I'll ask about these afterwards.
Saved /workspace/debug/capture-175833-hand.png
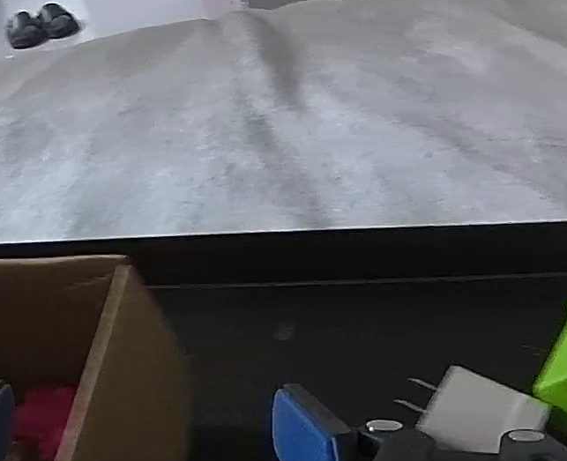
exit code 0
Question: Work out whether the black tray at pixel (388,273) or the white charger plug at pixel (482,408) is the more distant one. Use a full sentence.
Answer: Between the black tray at pixel (388,273) and the white charger plug at pixel (482,408), the one lying at greater depth is the black tray.

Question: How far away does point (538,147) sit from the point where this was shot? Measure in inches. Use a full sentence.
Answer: Measured from the camera, point (538,147) is 15.5 inches away.

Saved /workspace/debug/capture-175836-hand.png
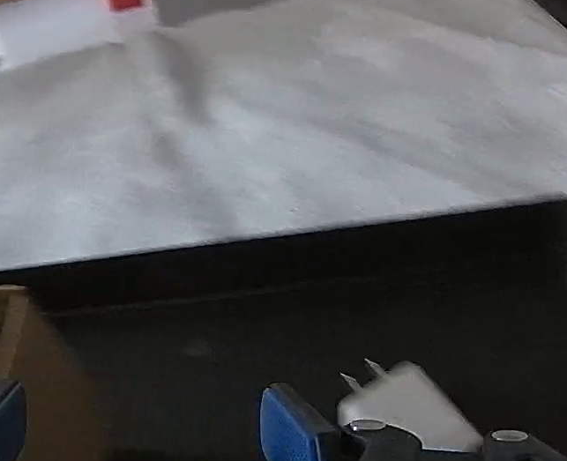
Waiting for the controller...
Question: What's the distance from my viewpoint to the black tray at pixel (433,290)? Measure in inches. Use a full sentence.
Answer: The estimated depth of the black tray at pixel (433,290) from the camera is 11.6 inches.

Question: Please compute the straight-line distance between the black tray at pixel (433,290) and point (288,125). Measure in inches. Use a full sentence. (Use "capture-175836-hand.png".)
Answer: distance from the black tray at pixel (433,290) to point (288,125) is roughly 7.4 inches

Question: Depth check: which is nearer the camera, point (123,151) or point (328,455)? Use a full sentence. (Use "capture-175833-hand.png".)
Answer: Between point (123,151) and point (328,455), the one more in the foreground is point (328,455).

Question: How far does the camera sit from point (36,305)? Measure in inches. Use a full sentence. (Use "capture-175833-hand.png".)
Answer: Relative to the camera, point (36,305) sits at a depth of 8.9 inches.

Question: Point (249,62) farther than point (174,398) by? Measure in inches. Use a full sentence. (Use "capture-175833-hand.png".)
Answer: From the viewpoint, point (249,62) is farther than point (174,398) by approximately 12.7 inches.

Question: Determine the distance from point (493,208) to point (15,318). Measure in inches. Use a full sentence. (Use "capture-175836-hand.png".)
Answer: The distance from point (493,208) to point (15,318) is 8.2 inches.

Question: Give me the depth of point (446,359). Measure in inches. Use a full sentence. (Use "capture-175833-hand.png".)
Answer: The range from the camera to point (446,359) is 10.9 inches.

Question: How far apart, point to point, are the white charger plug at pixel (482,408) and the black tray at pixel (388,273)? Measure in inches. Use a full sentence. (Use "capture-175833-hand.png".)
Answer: In the real scene, the white charger plug at pixel (482,408) and the black tray at pixel (388,273) are separated by 3.6 inches, point to point.

